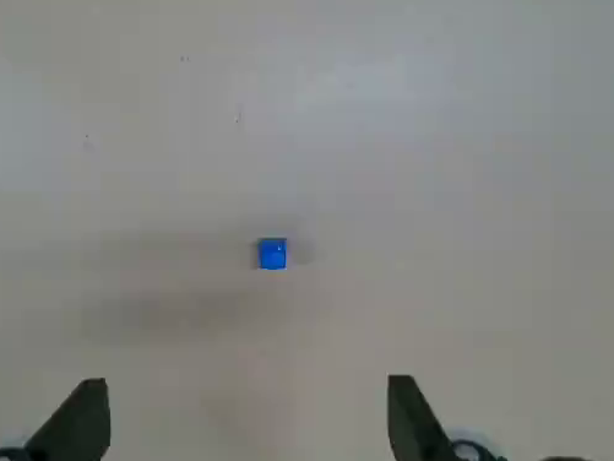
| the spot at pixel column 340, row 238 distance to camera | 61.1 centimeters |
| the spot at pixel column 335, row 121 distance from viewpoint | 58.5 centimeters |
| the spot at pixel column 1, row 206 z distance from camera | 58.6 centimeters |
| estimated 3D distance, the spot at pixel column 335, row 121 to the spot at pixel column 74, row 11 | 34.6 centimeters |
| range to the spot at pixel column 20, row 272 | 60.2 centimeters |
